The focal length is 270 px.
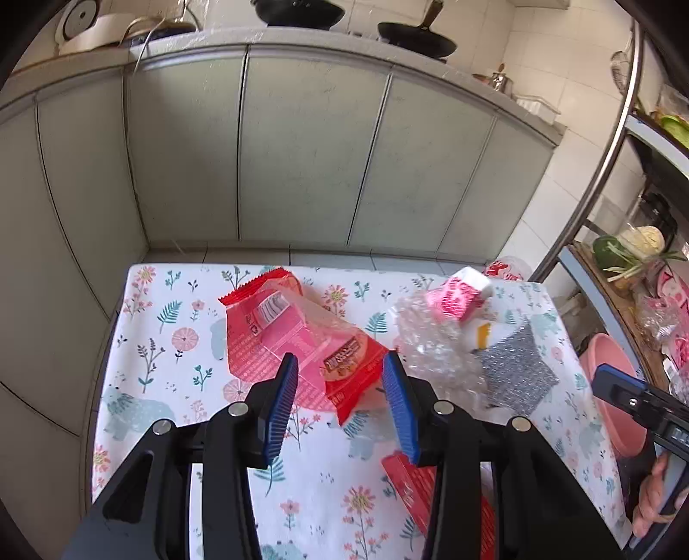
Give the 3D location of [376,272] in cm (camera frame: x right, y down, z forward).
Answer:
(3.4, -2.0, 25.9)

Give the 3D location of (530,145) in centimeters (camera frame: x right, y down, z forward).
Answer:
(72.7, -56.8, 71.4)

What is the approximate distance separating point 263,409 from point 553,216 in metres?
1.212

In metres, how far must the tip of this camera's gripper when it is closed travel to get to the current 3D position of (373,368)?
0.044

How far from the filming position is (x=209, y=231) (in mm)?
837

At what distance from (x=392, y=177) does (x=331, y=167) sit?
8.01 inches

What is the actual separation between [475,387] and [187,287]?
23.5cm

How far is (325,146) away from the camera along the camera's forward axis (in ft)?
2.278

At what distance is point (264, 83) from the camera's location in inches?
20.39

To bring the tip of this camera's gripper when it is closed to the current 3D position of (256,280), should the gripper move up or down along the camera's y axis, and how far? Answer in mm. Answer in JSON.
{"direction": "up", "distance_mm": 44}

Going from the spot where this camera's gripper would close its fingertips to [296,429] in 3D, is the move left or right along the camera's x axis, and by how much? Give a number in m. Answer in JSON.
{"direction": "left", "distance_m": 0.030}

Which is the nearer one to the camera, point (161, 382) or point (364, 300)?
point (161, 382)

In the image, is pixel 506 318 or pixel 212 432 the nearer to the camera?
pixel 212 432

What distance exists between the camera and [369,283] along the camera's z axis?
0.250 m

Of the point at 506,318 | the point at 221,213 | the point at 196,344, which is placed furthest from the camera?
the point at 221,213

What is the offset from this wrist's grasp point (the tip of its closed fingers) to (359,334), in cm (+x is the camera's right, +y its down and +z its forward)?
(1.1, -0.8, 3.6)

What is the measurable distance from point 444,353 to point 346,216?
805mm

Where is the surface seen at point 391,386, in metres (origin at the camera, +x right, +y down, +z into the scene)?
(0.020, 0.039, 0.104)

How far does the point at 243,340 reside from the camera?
182 mm

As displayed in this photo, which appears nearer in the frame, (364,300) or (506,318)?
(364,300)

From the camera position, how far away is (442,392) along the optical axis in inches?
5.97

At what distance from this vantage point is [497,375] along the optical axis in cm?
20.0

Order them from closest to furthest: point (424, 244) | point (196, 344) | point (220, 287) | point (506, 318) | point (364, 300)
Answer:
1. point (196, 344)
2. point (220, 287)
3. point (364, 300)
4. point (506, 318)
5. point (424, 244)

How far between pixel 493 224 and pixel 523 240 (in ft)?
0.573

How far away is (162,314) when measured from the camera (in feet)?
0.602

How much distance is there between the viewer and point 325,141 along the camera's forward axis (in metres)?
0.683

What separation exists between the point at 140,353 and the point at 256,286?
11.0cm
